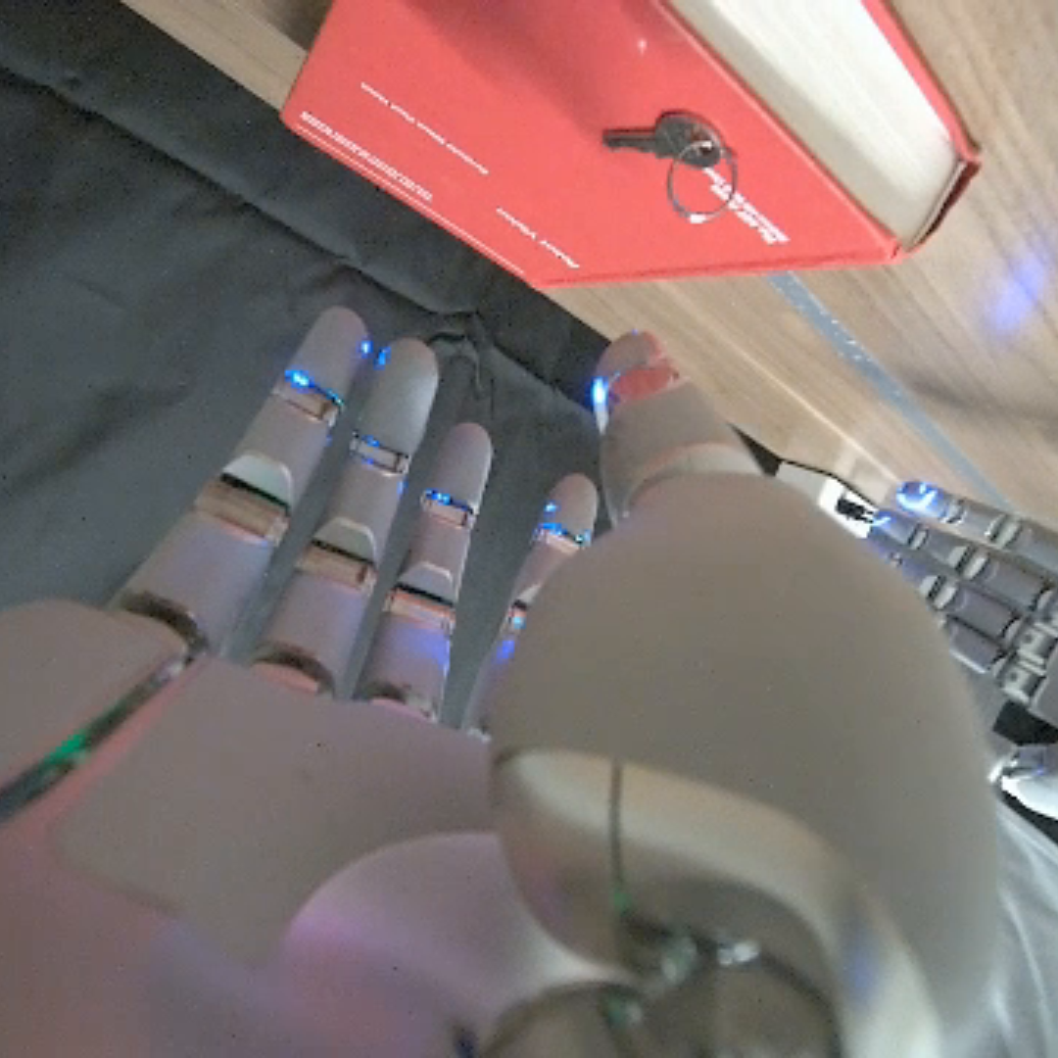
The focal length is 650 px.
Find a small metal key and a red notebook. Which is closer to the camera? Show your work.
Small metal key: at (680, 136), depth ≈ 17.6 cm
Red notebook: at (462, 98), depth ≈ 21.6 cm
Compare the depths: 17.6 < 21.6
Closer: small metal key
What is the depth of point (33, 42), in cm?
35.8
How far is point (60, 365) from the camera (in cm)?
41.8
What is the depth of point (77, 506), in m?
0.453
